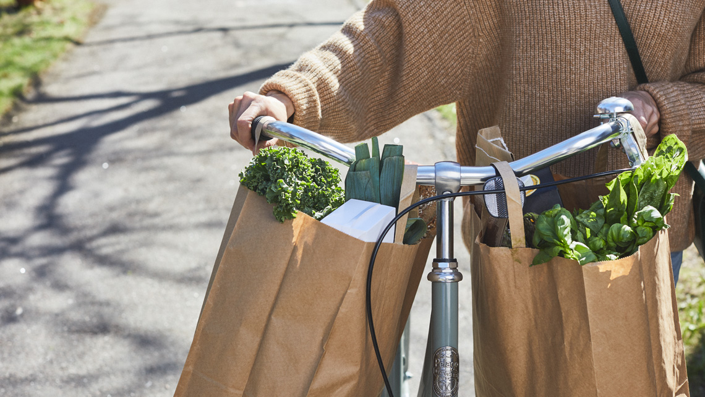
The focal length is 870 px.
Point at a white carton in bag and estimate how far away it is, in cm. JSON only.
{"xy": [362, 220], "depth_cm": 115.1}
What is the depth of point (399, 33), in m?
1.600
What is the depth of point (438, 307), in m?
1.226
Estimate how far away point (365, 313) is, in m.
1.167
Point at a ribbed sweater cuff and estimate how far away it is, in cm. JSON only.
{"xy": [670, 109], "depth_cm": 143.7}
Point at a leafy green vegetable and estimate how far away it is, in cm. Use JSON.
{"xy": [615, 212], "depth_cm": 119.5}
